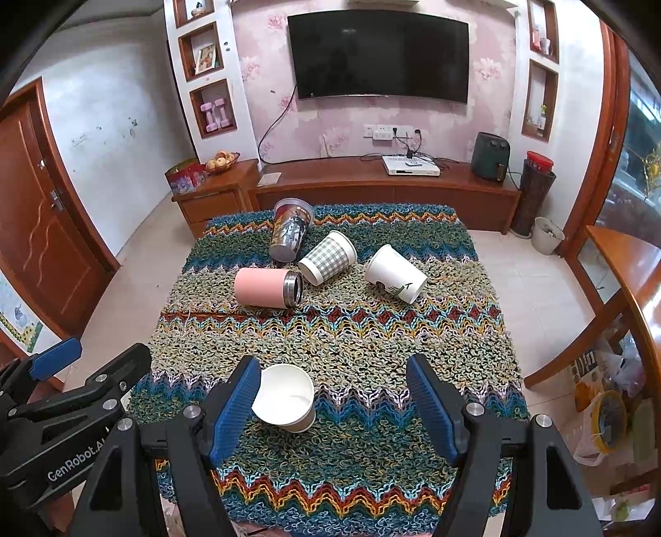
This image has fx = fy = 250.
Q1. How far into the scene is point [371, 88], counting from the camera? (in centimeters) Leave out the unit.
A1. 114.0

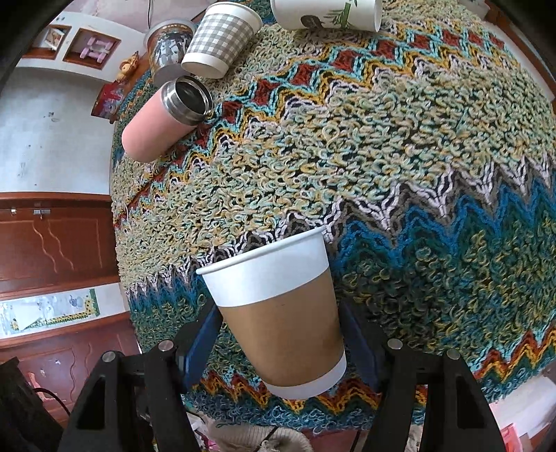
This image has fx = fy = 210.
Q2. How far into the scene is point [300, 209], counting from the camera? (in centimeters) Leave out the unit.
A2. 15.0

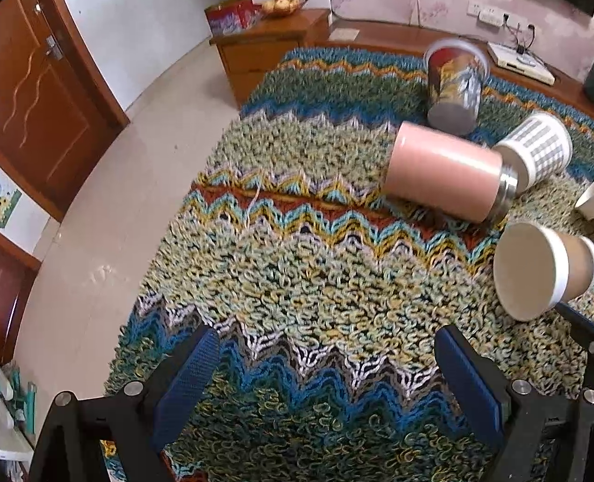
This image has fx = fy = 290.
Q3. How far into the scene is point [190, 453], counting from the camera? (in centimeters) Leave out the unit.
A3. 16.6

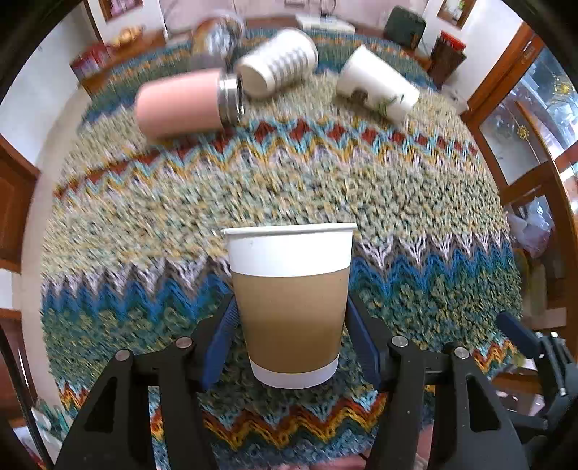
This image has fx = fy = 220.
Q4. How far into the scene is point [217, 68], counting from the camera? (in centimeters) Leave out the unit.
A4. 20.7

